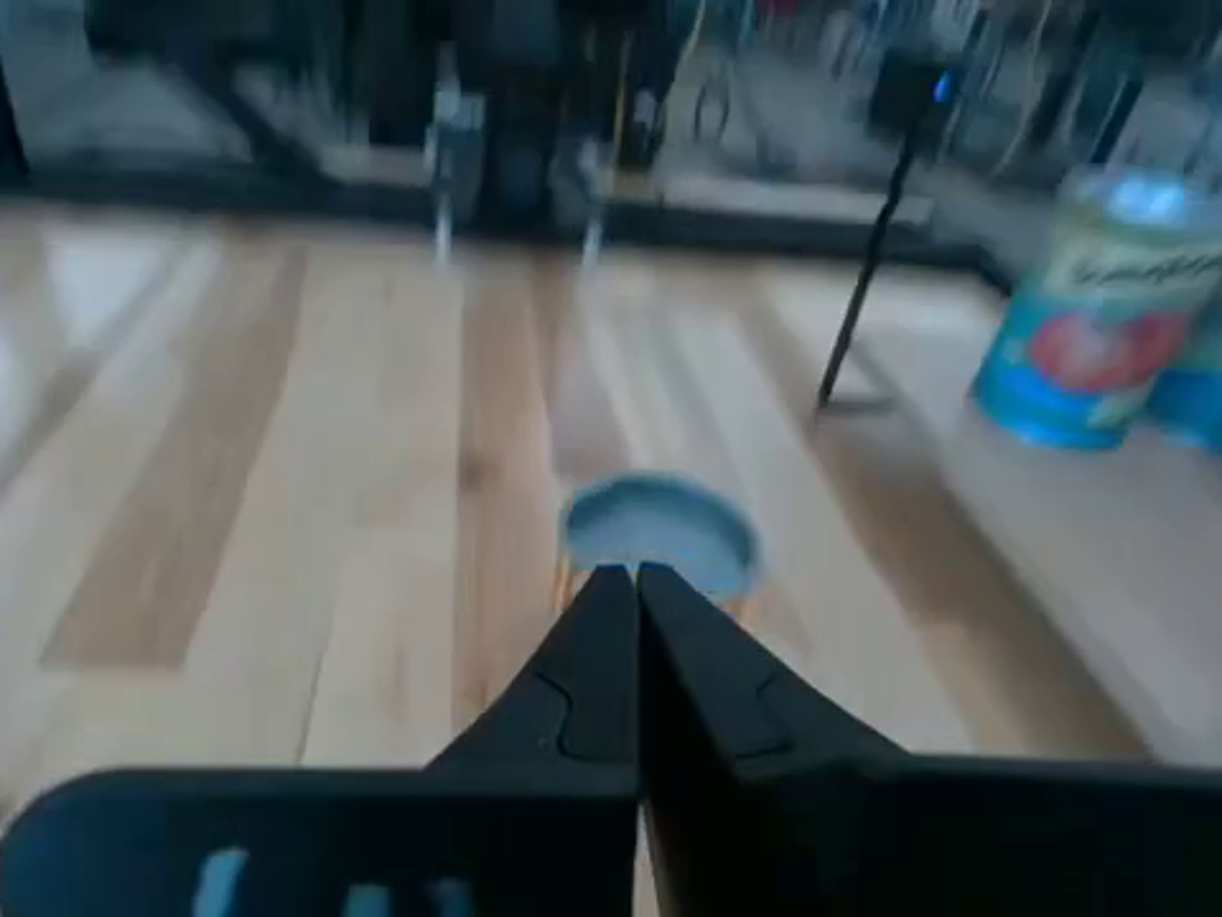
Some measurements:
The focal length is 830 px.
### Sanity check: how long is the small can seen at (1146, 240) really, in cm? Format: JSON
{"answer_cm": 11.7}

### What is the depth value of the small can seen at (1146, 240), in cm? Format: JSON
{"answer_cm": 31.5}

